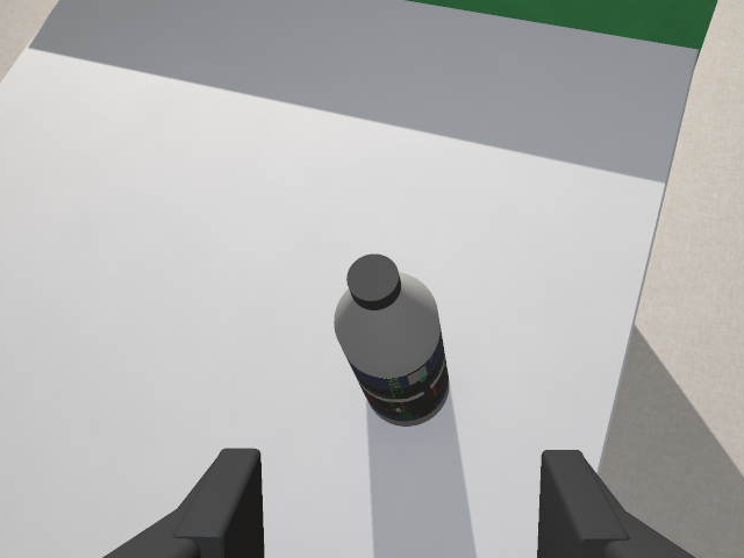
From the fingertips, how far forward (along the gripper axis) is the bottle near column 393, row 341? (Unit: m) about 0.299m
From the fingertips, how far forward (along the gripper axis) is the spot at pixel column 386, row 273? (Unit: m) about 0.282m
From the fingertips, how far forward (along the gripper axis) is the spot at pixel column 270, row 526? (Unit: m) about 0.376m
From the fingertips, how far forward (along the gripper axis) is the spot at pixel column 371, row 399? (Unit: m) about 0.381m
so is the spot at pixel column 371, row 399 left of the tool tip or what yes
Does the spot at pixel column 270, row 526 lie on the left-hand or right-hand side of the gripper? left
